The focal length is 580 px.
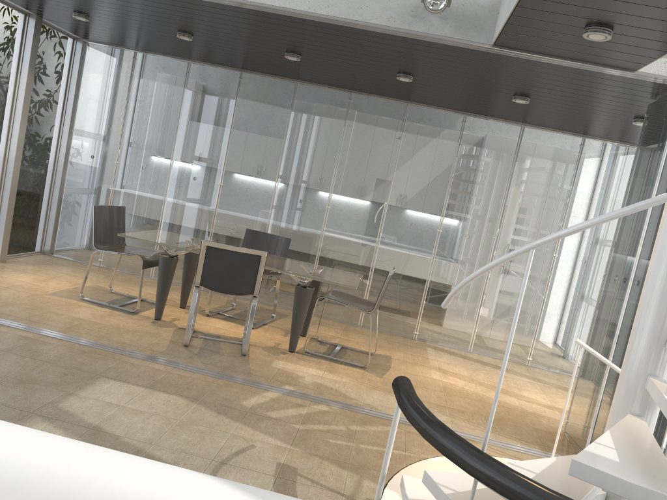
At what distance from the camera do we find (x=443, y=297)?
6774mm

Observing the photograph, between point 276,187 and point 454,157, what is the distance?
2.12 m

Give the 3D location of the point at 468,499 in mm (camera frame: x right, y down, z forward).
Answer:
(556, 1033, 2389)

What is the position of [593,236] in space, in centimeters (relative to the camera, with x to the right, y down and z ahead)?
(294, -15, 654)

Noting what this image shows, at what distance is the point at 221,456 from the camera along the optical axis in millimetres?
3135

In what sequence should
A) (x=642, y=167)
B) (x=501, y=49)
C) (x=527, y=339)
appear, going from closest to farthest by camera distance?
1. (x=501, y=49)
2. (x=642, y=167)
3. (x=527, y=339)

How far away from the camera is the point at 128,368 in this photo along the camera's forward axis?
13.5 ft

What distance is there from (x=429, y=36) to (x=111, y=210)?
3.63 m

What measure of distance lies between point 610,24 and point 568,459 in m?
2.23

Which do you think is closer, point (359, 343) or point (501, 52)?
point (501, 52)

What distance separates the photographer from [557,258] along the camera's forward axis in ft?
21.6

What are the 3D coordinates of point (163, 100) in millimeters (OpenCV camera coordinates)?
(-2061, -1809, 6989)

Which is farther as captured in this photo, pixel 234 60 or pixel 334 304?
pixel 334 304

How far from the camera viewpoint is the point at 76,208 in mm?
7226

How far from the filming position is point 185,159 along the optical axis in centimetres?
702

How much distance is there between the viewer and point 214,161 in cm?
695

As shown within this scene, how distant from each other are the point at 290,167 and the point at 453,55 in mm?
2970

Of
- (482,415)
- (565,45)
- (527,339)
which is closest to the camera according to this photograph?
(565,45)

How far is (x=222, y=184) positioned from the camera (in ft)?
22.8

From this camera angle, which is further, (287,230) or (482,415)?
(287,230)

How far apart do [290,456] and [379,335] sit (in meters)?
3.48

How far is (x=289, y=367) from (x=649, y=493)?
3312 mm

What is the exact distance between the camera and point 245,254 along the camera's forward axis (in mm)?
4765
